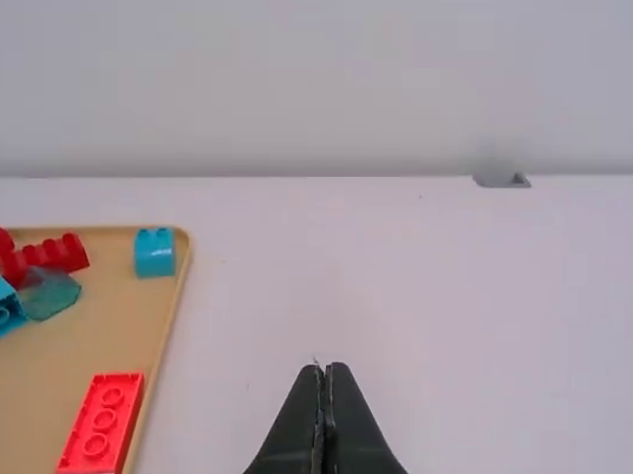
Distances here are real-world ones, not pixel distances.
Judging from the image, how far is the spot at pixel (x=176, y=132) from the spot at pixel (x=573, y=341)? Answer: 47.1 cm
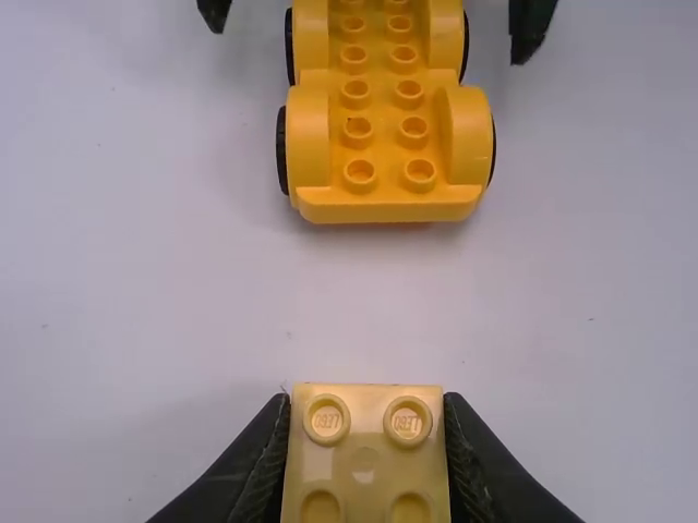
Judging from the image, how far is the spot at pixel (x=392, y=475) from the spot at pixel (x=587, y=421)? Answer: 5.9 cm
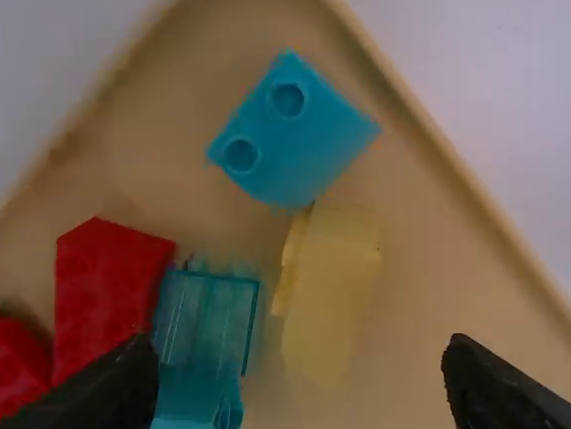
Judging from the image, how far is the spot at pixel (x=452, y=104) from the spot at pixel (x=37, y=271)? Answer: 16.3 cm
